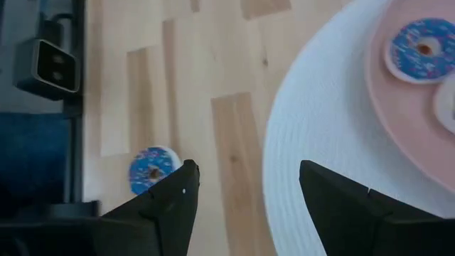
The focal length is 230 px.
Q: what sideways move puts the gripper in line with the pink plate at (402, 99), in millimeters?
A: Right by 122 mm
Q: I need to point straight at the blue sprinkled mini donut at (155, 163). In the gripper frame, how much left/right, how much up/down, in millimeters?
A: Left by 71 mm, then down by 39 mm
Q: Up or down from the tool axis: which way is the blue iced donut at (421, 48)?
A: Up
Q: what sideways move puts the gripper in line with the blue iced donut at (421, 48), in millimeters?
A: Right by 131 mm
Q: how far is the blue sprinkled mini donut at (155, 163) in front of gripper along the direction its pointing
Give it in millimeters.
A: Around 78 mm
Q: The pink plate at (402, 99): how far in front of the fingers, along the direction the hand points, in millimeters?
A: Around 73 mm
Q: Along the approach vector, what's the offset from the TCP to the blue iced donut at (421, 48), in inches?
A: Around 3.2 in
